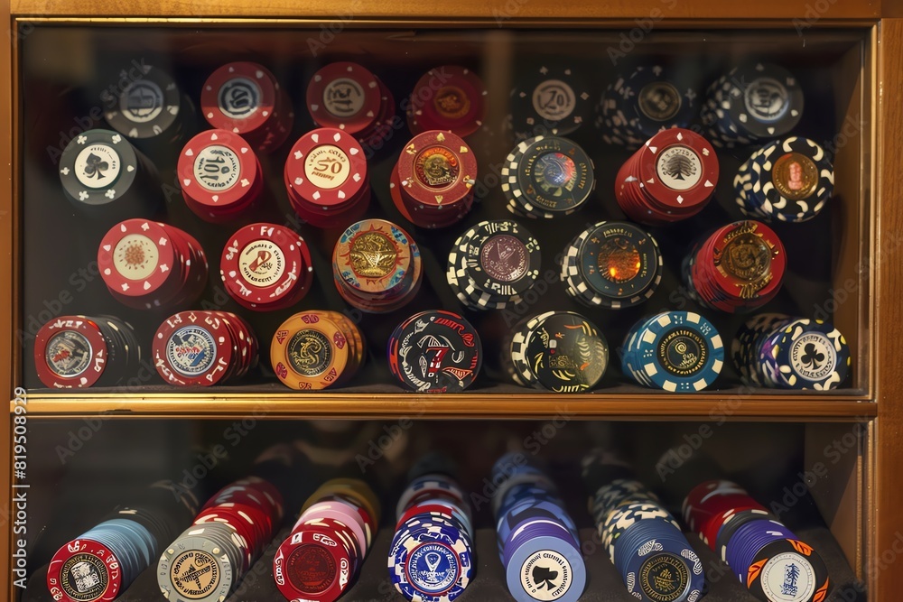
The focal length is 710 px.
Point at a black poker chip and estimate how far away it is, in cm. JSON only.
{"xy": [611, 265], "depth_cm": 29.7}
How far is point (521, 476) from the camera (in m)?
0.337
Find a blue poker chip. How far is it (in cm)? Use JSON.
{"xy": [674, 352], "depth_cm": 29.1}
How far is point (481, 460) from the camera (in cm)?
34.5
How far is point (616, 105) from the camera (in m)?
0.322
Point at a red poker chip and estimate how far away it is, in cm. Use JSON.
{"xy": [265, 266], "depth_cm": 29.8}
